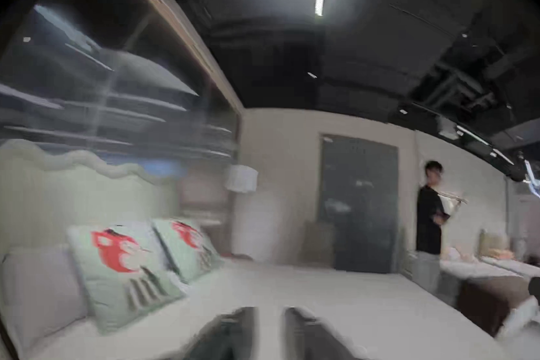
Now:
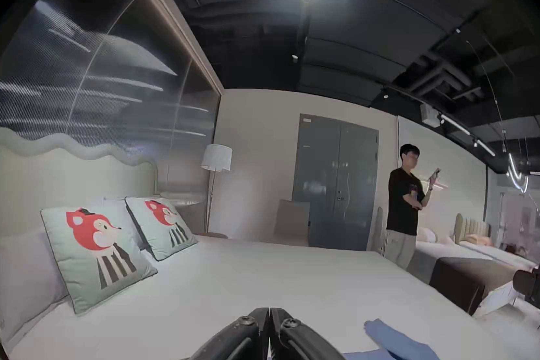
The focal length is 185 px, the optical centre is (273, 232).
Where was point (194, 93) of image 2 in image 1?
[215, 113]
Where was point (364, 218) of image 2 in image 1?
[387, 239]
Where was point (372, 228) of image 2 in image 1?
[396, 250]
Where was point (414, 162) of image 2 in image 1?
[437, 178]
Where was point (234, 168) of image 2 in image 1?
[259, 189]
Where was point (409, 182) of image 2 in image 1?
[434, 200]
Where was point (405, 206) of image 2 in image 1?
[430, 225]
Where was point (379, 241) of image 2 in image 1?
[405, 264]
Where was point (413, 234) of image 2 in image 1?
[437, 253]
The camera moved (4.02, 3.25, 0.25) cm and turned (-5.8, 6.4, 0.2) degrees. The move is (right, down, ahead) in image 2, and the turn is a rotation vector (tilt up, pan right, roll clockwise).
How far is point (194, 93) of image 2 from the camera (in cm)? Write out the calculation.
Match in image 1: (215, 113)
Lens distortion: too large to triangulate
Depth ≈ 176.9 cm
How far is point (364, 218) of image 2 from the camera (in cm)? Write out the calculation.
Match in image 1: (387, 239)
Lens distortion: too large to triangulate
Depth ≈ 295.7 cm
